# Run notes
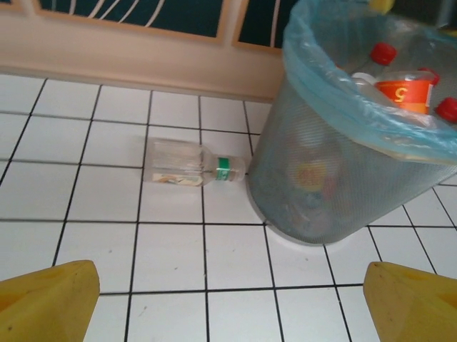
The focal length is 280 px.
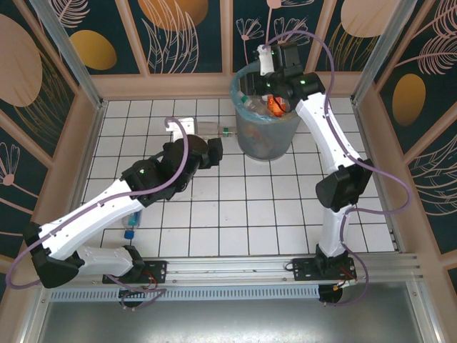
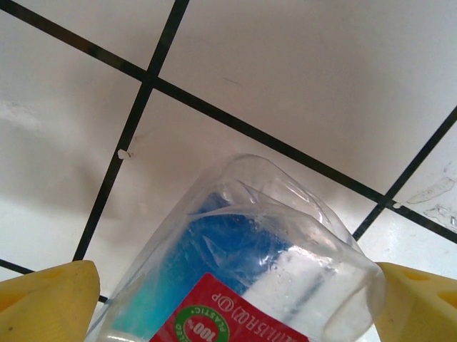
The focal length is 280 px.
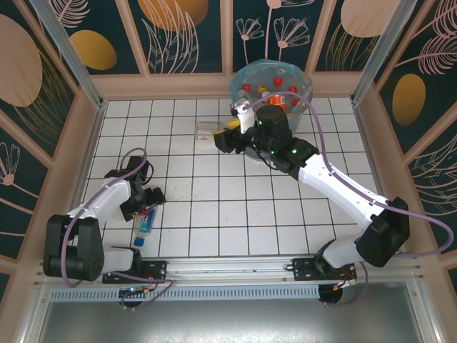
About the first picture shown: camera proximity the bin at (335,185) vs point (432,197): the bin at (335,185)
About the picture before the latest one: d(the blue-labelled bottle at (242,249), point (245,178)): 3.3 cm
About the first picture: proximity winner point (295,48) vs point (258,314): point (295,48)
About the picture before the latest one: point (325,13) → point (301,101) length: 2.7 cm
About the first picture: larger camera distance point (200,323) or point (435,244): point (435,244)
